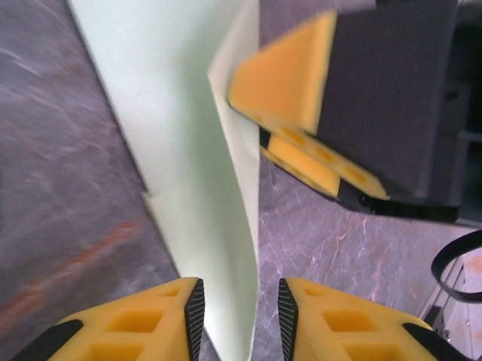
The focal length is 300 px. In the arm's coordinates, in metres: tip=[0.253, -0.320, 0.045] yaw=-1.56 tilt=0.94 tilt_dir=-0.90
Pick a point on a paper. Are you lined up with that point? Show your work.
Paper: pixel (153, 48)
Where the gripper would land if lowered vertically: (177, 273)
Gap right in the picture ≈ -0.012 m
Gap up in the picture ≈ 0.088 m
Picture right, in the arm's axes = (cos(yaw), sin(yaw)) = (cos(-1.56), sin(-1.56)) = (0.011, -1.000)
Picture up, in the arm's axes = (-sin(yaw), cos(yaw)) = (1.000, 0.011)
Move = gap right · picture right + gap up · picture up = -0.012 · (0.011, -1.000) + 0.088 · (1.000, 0.011) = (0.088, 0.013) m
New position = tip + move = (0.253, -0.320) + (0.088, 0.013) = (0.341, -0.307) m
Length of the move = √(0.088² + 0.013²) = 0.089 m
Lined up (within 0.02 m)? 0.089 ≥ 0.02, so no
